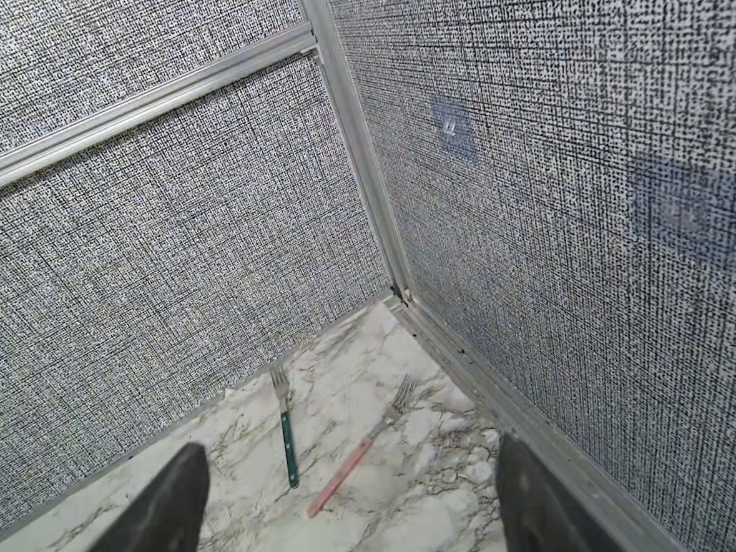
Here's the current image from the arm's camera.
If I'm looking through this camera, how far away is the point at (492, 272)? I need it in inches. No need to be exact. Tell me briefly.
The depth of the point at (492, 272) is 22 in.
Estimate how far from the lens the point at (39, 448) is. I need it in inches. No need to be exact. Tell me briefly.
Measured from the camera, the point at (39, 448) is 28 in away.
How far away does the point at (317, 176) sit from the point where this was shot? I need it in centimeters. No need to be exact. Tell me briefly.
The distance between the lens and the point at (317, 176) is 73 cm.
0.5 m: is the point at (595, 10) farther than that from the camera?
no
